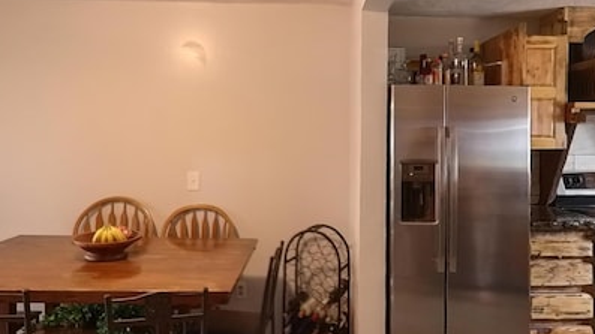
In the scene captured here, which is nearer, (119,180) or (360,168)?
(360,168)

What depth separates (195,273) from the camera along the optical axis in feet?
8.37

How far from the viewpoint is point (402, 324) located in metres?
3.14

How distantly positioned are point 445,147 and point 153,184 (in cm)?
192

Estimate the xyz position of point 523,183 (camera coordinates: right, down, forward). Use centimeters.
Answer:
(127, 9, 311)

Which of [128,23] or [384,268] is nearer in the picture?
[384,268]

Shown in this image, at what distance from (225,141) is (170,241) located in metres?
0.77

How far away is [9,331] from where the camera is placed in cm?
245

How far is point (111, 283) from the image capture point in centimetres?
237

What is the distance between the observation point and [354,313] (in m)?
3.38

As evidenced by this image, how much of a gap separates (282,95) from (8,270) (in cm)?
189

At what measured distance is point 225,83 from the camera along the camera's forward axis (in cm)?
373

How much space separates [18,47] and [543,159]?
11.7ft

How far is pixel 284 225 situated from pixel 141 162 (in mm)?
1030

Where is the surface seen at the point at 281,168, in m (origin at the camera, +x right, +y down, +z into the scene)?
(-0.11, 0.01, 3.75)

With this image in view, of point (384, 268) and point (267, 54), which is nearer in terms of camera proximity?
point (384, 268)

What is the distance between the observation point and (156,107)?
12.3 ft

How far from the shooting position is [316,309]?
3572mm

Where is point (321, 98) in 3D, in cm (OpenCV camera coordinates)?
(16, -46, 373)

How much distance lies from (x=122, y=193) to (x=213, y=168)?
0.62m

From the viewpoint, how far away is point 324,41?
3699 millimetres
